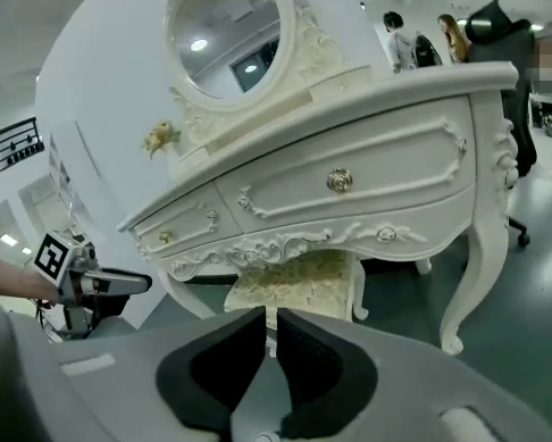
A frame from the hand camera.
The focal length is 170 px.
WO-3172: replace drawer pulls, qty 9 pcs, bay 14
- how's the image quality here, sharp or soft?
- A bit soft, with wide-angle distortion
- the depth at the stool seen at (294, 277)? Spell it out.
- forty-three centimetres
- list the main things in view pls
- A white carved dressing table with a mirror, a patterned stool under it, gripper jaws, another gripper with a marker cube, a black office chair and people in the background.
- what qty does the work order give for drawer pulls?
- 9 pcs
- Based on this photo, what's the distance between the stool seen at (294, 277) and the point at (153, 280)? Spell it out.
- one hundred fifty-seven centimetres
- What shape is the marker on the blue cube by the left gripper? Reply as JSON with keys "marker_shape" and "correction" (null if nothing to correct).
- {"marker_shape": "square", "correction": "the cube is white with a black marker, not blue"}
